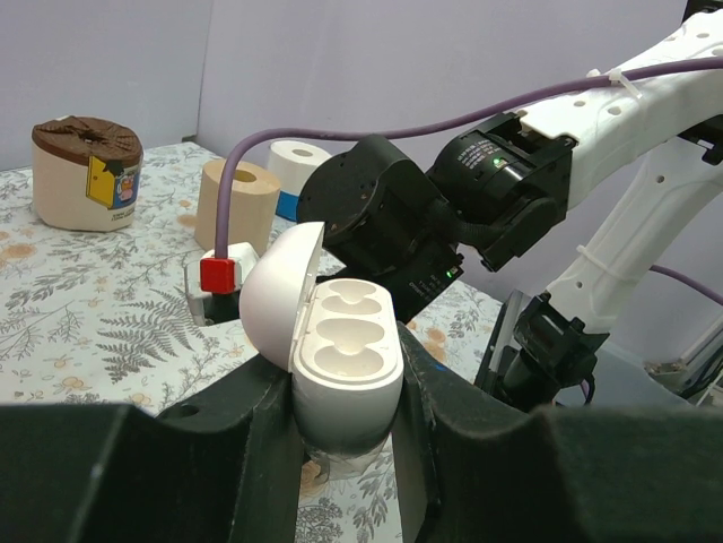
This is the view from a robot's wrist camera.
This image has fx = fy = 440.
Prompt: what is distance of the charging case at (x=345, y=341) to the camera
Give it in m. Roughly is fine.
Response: The estimated depth of the charging case at (x=345, y=341) from the camera is 0.10 metres.

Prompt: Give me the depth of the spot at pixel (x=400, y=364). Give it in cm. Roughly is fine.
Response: Measured from the camera, the spot at pixel (x=400, y=364) is 10 centimetres away.

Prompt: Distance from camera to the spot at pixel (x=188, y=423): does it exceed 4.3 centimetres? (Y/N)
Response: Y

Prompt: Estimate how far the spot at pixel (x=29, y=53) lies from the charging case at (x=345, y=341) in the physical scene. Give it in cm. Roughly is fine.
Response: Between the charging case at (x=345, y=341) and the spot at pixel (x=29, y=53), the distance is 76 centimetres.

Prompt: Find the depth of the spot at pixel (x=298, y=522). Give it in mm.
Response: The spot at pixel (x=298, y=522) appears at a camera distance of 351 millimetres.

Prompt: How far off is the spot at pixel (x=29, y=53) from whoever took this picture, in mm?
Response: The spot at pixel (x=29, y=53) appears at a camera distance of 616 millimetres.

